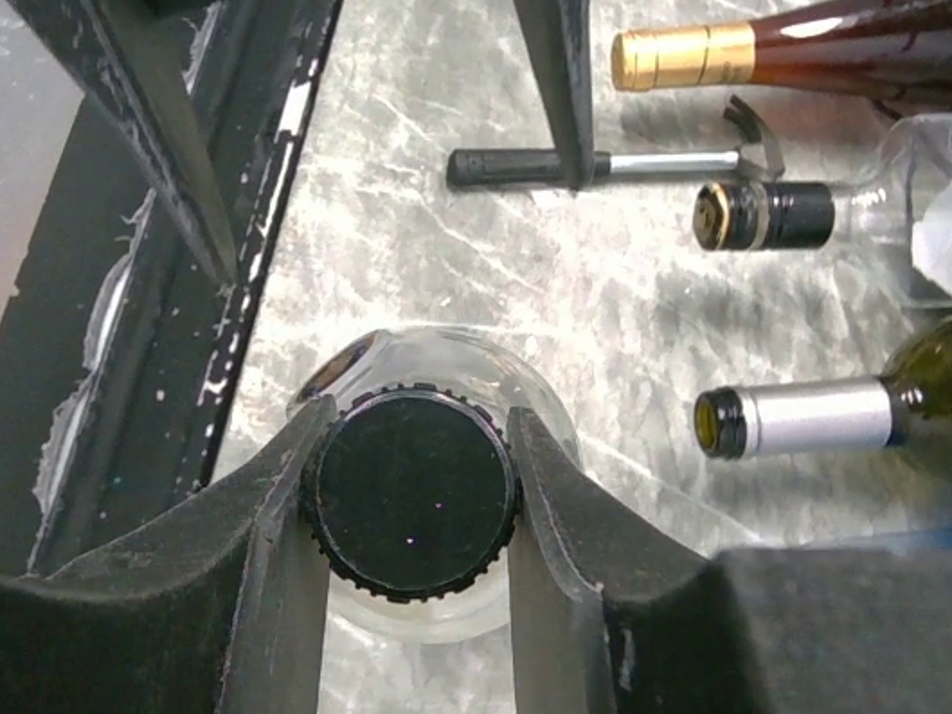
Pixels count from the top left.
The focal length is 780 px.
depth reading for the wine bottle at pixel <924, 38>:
0.360m.
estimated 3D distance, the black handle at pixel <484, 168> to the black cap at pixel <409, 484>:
0.306m.
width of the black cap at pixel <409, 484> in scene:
0.028m.
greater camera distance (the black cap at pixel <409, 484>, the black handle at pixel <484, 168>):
The black handle.
